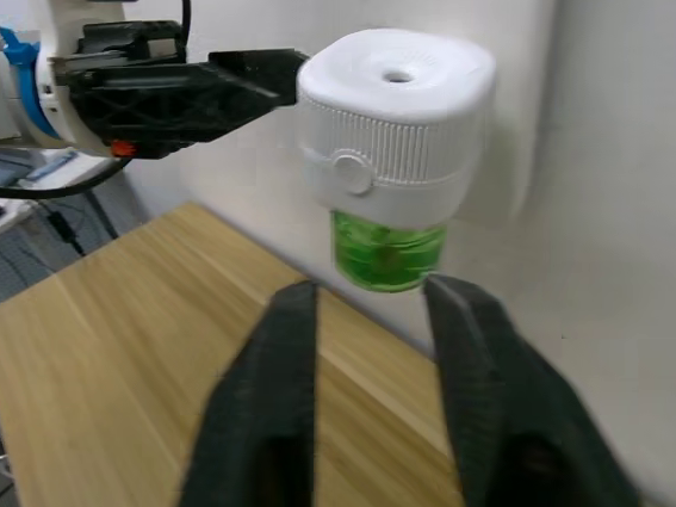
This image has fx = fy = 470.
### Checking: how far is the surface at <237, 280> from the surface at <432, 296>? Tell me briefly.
About 0.409 m apart.

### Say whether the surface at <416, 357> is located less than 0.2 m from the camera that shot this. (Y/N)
N

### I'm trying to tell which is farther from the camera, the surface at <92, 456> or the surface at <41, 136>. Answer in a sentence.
The farther one is the surface at <92, 456>.

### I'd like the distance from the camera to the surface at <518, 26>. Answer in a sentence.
I'd estimate 0.162 m.

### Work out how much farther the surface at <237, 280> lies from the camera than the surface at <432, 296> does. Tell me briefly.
Looks like 0.389 m.

